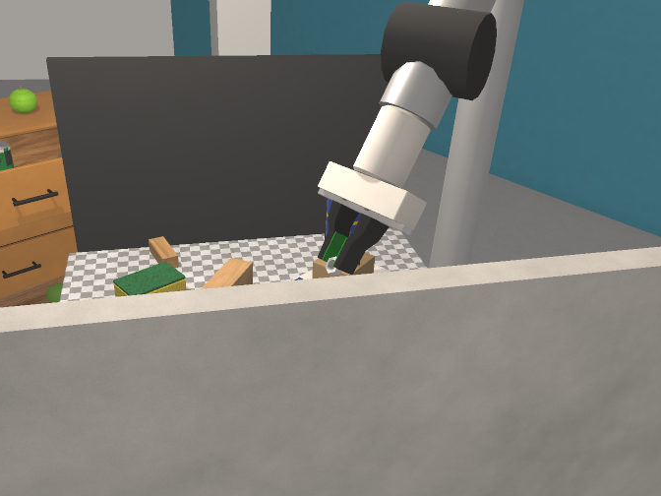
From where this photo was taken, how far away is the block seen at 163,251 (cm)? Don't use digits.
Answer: one hundred thirty-one centimetres
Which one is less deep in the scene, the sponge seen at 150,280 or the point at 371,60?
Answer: the sponge seen at 150,280
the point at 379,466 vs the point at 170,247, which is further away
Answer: the point at 170,247
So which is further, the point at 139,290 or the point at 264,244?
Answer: the point at 264,244
